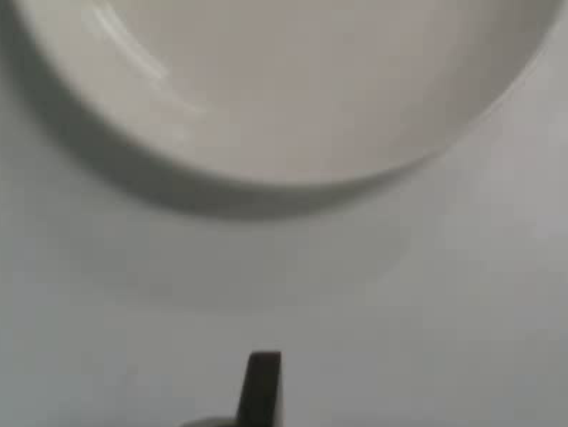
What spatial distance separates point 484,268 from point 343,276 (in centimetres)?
4.8

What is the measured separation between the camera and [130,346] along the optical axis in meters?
0.279

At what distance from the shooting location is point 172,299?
11.08 inches

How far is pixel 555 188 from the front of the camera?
0.294 meters

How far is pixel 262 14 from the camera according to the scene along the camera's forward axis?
0.287m

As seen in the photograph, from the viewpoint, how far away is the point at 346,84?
282 millimetres

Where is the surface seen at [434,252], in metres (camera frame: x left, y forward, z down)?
(-0.051, 0.288, 0.013)

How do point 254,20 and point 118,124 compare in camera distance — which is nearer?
point 118,124

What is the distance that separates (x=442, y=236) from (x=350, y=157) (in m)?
0.048

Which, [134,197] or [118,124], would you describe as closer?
[118,124]

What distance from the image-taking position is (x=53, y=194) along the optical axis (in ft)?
0.933

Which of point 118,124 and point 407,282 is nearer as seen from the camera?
point 118,124

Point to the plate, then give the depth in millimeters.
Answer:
[281, 24], 286 millimeters

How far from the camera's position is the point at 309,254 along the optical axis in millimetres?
286

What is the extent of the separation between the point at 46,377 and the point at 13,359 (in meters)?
0.012

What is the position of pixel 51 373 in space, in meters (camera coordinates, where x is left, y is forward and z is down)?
(0.074, 0.276, 0.051)

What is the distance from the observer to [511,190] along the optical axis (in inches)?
11.53

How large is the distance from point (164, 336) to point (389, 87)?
4.30 inches
